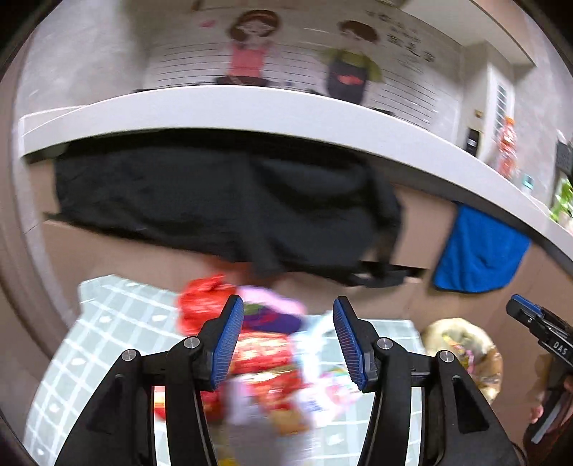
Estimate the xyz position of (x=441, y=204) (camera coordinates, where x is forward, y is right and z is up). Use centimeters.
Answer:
(27.9, 24.0, 5.8)

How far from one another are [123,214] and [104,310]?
0.18 meters

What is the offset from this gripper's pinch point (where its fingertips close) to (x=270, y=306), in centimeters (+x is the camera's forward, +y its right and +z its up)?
(15.5, -2.2, -5.1)

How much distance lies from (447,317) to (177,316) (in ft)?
1.88

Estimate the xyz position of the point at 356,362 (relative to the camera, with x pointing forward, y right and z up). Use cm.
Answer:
(7.0, 2.6, -4.5)

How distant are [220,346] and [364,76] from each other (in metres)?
0.92

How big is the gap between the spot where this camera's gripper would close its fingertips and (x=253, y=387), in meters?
0.16

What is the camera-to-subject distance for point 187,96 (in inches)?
7.68

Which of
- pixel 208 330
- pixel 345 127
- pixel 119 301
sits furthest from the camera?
pixel 119 301

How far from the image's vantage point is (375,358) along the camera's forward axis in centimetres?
6.8

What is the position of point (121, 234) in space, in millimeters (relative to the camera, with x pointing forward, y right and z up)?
(314, -297, 13)

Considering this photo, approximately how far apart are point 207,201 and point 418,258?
0.34 metres

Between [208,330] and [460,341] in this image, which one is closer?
[208,330]

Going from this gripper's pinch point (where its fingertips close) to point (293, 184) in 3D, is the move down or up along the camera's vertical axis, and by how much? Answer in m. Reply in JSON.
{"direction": "up", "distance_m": 0.104}

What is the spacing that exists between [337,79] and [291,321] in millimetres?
814

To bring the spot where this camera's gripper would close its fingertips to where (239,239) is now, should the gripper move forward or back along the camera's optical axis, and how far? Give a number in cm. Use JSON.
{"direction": "forward", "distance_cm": 13.6}

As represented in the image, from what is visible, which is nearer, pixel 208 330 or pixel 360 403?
pixel 208 330

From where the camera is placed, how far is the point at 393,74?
0.60 metres

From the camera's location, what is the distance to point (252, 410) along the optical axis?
0.19 metres

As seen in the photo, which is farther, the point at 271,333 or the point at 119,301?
the point at 119,301

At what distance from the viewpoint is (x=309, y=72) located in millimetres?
631

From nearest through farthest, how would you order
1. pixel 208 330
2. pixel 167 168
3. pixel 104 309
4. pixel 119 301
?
pixel 208 330, pixel 167 168, pixel 104 309, pixel 119 301

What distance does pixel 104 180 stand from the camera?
25.2 centimetres

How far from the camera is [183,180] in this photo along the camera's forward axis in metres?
0.26

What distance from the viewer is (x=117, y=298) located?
0.31m

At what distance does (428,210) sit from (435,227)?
3.7 centimetres

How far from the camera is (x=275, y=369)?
235mm
